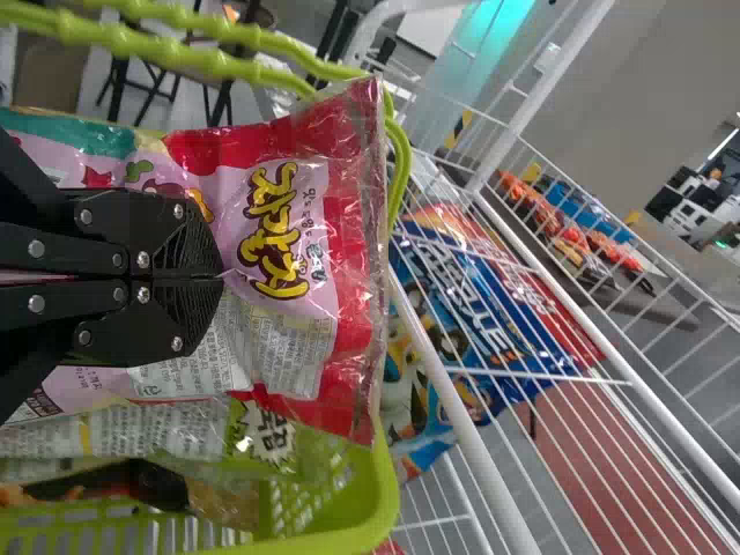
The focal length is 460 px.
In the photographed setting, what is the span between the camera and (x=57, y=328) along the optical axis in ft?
0.352

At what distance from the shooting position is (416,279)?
525 millimetres

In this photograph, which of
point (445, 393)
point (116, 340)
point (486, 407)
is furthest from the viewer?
point (486, 407)

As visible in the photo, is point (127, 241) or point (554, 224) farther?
point (554, 224)

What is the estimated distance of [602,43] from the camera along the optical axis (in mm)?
1752

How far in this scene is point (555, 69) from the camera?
561mm

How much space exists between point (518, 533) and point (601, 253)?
54.79 inches

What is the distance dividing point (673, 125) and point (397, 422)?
6.850 feet

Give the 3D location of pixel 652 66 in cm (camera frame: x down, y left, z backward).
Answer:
(-83.6, -110.9, -180.4)

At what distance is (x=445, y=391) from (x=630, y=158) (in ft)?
7.051

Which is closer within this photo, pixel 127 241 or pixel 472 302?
pixel 127 241

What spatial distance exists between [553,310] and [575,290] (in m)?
0.694

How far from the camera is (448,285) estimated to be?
51.3 cm

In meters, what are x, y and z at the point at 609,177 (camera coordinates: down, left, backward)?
(-0.447, -1.073, -2.072)

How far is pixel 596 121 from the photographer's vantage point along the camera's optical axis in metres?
1.915

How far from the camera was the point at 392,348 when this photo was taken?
522mm

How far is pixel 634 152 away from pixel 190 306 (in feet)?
7.498

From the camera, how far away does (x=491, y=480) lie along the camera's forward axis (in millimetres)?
242

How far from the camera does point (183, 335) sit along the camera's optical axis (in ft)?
0.494

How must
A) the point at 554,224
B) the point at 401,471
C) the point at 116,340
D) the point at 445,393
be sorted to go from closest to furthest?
the point at 116,340 → the point at 445,393 → the point at 401,471 → the point at 554,224

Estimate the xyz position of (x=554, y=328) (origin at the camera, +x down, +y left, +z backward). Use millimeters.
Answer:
(58, -191, -485)

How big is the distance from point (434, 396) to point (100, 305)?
1.322 ft
